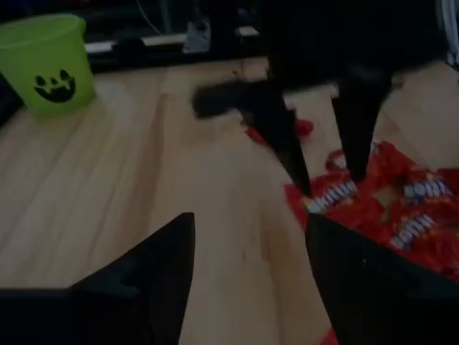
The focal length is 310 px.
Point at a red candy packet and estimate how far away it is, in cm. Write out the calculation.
Position in the image: (353, 209)
Opposite edges: (286, 197), (379, 202)
Apparent size = √((379 − 286)² + (202 − 197)²) = 93 px
Real size ≈ 8.5 cm
Depth = focal length × real size / apparent size = 310 × 8.5 / 93 = 28.3 cm
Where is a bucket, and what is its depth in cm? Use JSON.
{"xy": [34, 49], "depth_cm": 42.7}
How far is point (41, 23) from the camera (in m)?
0.50
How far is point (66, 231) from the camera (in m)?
0.31
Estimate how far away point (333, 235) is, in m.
0.09
